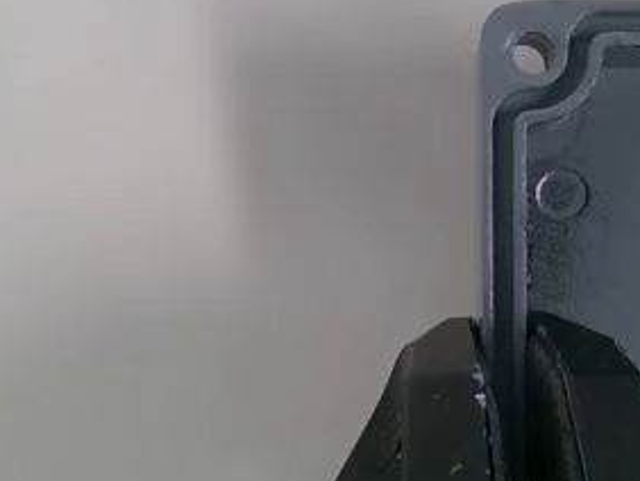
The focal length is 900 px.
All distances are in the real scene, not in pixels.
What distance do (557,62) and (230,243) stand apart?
0.057 m

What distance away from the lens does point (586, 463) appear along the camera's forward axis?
0.214 feet

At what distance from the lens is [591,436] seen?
67 millimetres

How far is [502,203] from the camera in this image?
0.281ft

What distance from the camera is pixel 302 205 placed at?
125 mm

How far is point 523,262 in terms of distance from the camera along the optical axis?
8.6 centimetres

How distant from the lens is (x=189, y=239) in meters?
0.126

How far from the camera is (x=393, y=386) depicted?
80mm

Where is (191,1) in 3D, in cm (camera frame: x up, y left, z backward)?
(3.4, 1.8, -13.1)

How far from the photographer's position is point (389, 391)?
80mm

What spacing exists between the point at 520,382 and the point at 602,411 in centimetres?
1.3

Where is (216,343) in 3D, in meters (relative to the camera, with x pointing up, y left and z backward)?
(-0.014, 0.014, -0.122)

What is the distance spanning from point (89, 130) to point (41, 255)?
0.72 inches

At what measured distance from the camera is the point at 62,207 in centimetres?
12.6

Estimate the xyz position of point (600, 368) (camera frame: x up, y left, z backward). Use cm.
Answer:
(-1.1, -2.4, -7.5)
